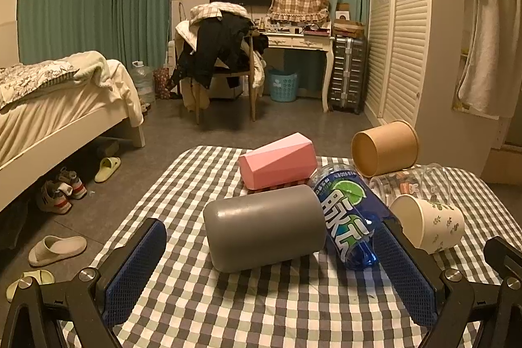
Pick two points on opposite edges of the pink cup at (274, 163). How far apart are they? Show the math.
Physical size ≈ 10.5 cm
Edge pixels: (240, 172), (315, 153)
Apparent size = √((315 - 240)² + (172 - 153)²) = 77 px
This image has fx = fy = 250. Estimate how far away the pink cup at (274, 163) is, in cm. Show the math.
Distance from the camera = focal length · physical size / apparent size = 250 · 10.5 / 77 = 34.1 cm
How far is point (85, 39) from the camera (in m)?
2.28
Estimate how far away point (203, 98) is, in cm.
198.5
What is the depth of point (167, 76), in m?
2.55
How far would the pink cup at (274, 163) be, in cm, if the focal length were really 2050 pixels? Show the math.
Distance from the camera = focal length · physical size / apparent size = 2050 · 10.5 / 77 = 279.5 cm
